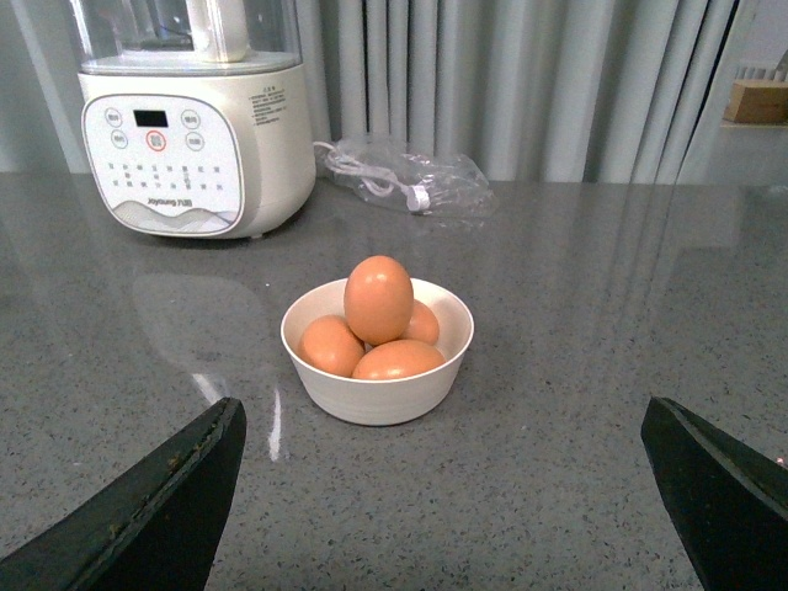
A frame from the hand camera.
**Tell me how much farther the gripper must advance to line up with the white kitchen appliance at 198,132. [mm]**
370 millimetres.

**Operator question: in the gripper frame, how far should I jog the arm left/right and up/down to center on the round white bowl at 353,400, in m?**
Go 0.031 metres to the left and 0.115 metres down.

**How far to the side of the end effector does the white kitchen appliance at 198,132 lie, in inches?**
Close to 7.2 inches to the left.

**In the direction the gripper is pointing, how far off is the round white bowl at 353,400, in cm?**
Estimated 13.3 centimetres.

